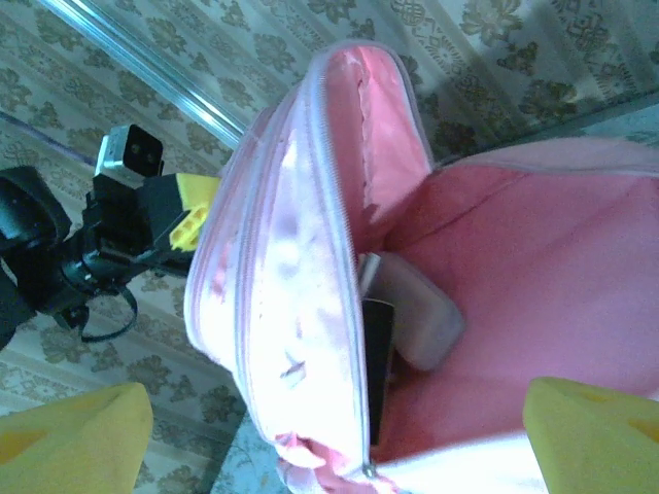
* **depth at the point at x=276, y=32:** 57.1 centimeters
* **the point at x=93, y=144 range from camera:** 65.3 centimeters
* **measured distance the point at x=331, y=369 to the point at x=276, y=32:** 52.8 centimeters
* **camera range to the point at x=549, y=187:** 28.1 centimeters
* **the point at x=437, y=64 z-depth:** 51.9 centimeters
